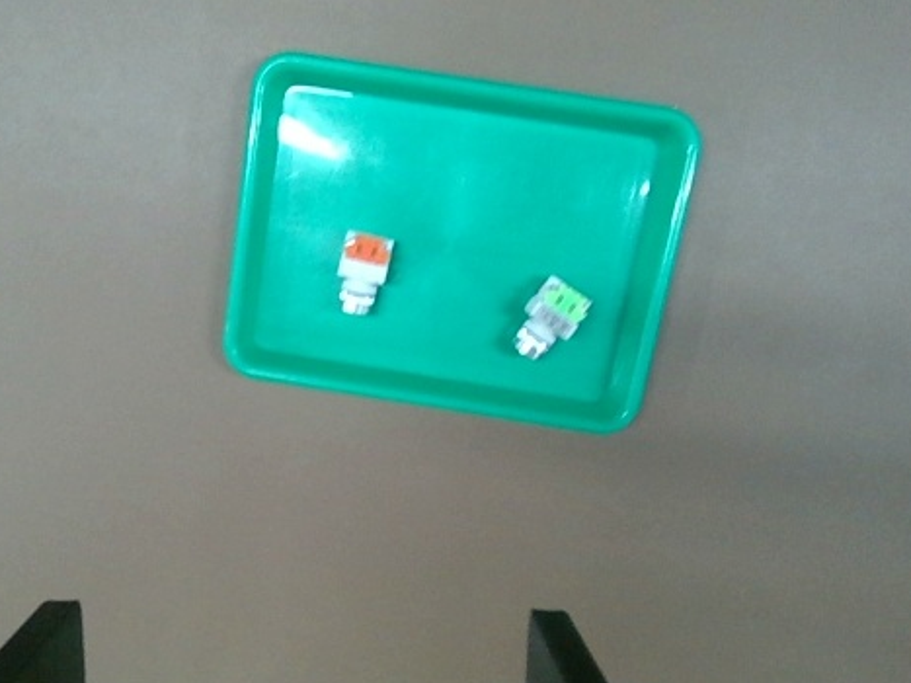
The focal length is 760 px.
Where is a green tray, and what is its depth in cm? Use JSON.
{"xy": [465, 147], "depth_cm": 59.0}
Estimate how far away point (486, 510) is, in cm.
65.4
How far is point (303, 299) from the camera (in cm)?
62.5
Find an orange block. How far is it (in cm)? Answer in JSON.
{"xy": [365, 272], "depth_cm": 58.6}
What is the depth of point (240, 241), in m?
0.595
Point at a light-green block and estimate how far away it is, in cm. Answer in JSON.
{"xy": [560, 305], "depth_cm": 58.2}
